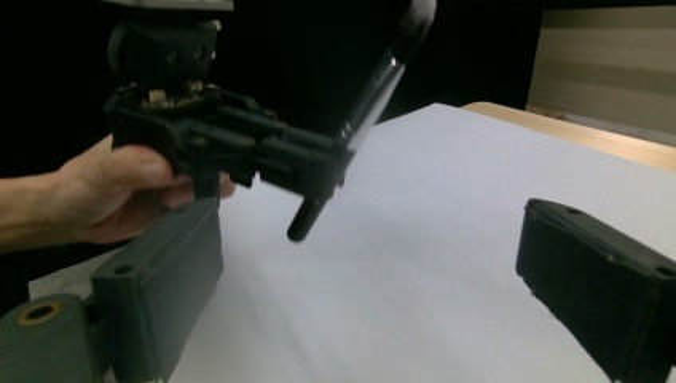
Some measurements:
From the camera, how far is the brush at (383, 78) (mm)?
About 139 mm

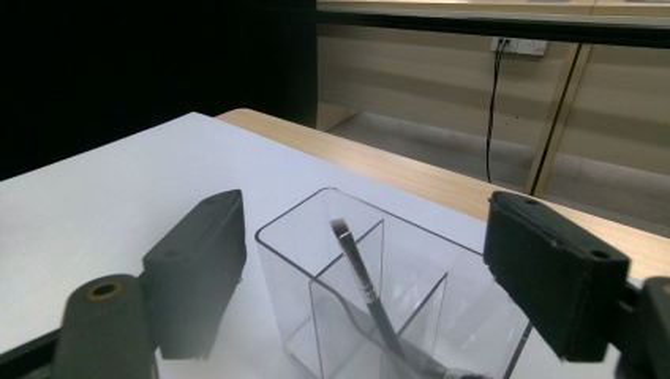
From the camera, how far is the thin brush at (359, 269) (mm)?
About 131 mm

